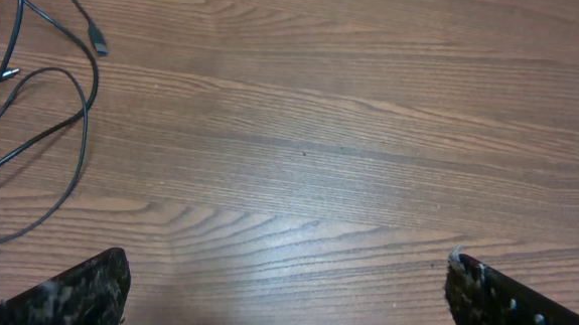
the small plug at (x=97, y=40) relative offset (hand frame): left 0.233 m, up 0.021 m, forward 0.337 m
